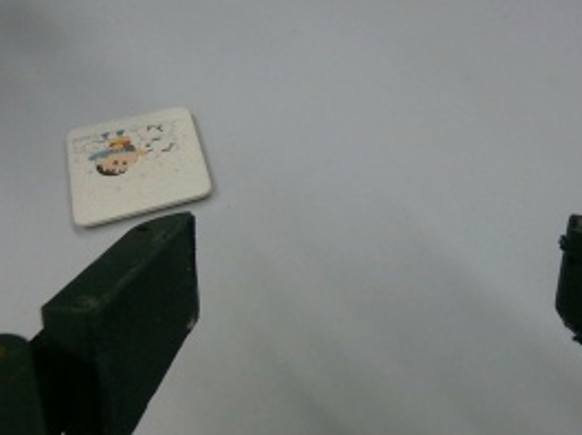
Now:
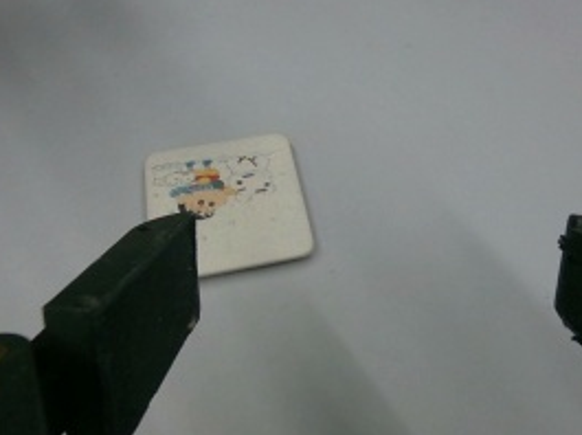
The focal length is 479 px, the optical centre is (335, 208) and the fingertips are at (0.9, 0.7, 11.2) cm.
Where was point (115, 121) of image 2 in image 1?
[38, 108]
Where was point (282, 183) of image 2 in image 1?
[184, 143]
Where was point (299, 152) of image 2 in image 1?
[200, 120]
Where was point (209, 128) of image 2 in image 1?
[122, 106]
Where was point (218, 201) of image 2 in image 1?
[130, 160]
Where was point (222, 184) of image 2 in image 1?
[133, 147]
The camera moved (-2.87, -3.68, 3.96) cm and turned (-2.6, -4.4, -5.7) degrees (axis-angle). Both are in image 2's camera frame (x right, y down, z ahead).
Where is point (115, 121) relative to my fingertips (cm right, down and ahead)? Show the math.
Match in image 1: (38, 108)
Lens distortion: small
Corrected for the turn = (38, 108) rotated by (2.6, 4.4, 5.7) degrees = (95, 63)
Shift in y = 63 − 121 = -58 px
Pixels from centre = 63 − 208 = -145 px
Depth = (focal length × move down − pixels from centre × move ahead) / shift = (479 × (-3.68) − (-145) × 3.96) / (-58) = (-1762.72 − (-574.2)) / (-58) = -1188.52 / (-58) = 20.5 cm
Right of the camera = (x − centre x) × depth / focal length = (115 − 335) × 20.5 / 479 = -9.4 cm
Down from the camera = (y − centre y) × depth / focal length = (121 − 208) × 20.5 / 479 = -3.7 cm
Offset = (right, down, depth) − fingertips = (-9.4, -3.7, 20.5) − (0.9, 0.7, 11.2) = (-10.3, -4.4, 9.3) cm
If I closed now, would that point be between the fingertips? no
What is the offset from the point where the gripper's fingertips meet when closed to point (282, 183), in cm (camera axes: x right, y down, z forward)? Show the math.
Match in image 1: (184, 143)
Lens distortion: small
Corrected for the turn = (184, 143) rotated by (2.6, 4.4, 5.7) degrees = (231, 110)
Shift in y = 110 − 183 = -73 px
Pixels from centre = 110 − 208 = -98 px
Depth = (focal length × move down − pixels from centre × move ahead) / shift = (479 × (-3.68) − (-98) × 3.96) / (-73) = (-1762.72 − (-388.08)) / (-73) = -1374.64 / (-73) = 18.8 cm
Right of the camera = (x − centre x) × depth / focal length = (282 − 335) × 18.8 / 479 = -2.1 cm
Down from the camera = (y − centre y) × depth / focal length = (183 − 208) × 18.8 / 479 = -1.0 cm
Offset = (right, down, depth) − fingertips = (-2.1, -1.0, 18.8) − (0.9, 0.7, 11.2) = (-3.0, -1.7, 7.6) cm
If I closed now, would that point be between the fingertips? no
